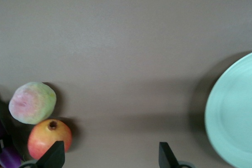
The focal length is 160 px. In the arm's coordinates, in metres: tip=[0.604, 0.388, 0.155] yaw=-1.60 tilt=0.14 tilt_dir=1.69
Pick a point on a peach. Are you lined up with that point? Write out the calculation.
Peach: at (32, 103)
Spot straight below the gripper: (128, 106)
Offset right in the image ≈ -0.163 m
Offset up in the image ≈ 0.018 m
Image right, in the arm's axes = (cos(yaw), sin(yaw)) = (cos(-1.60), sin(-1.60)) = (-0.029, -1.000)
Image up, in the arm's axes = (-sin(yaw), cos(yaw)) = (1.000, -0.029)
Move = offset right × image right + offset up × image up = -0.163 × (-0.029, -1.000) + 0.018 × (1.000, -0.029) = (0.023, 0.162) m
Goal = tip + move = (0.604, 0.388) + (0.023, 0.162) = (0.627, 0.550) m
Distance to move = √(0.023² + 0.162²) = 0.164 m
Lined up (within 0.02 m)? 0.164 ≥ 0.02, so no
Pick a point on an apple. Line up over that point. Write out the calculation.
Apple: at (47, 138)
Spot straight below the gripper: (128, 106)
Offset right in the image ≈ -0.136 m
Offset up in the image ≈ -0.044 m
Image right, in the arm's axes = (cos(yaw), sin(yaw)) = (cos(-1.60), sin(-1.60)) = (-0.029, -1.000)
Image up, in the arm's axes = (-sin(yaw), cos(yaw)) = (1.000, -0.029)
Move = offset right × image right + offset up × image up = -0.136 × (-0.029, -1.000) + (-0.044) × (1.000, -0.029) = (-0.040, 0.137) m
Goal = tip + move = (0.604, 0.388) + (-0.040, 0.137) = (0.564, 0.525) m
Distance to move = √((-0.040)² + 0.137²) = 0.143 m
Already lined up (within 0.02 m)? 0.143 ≥ 0.02, so no
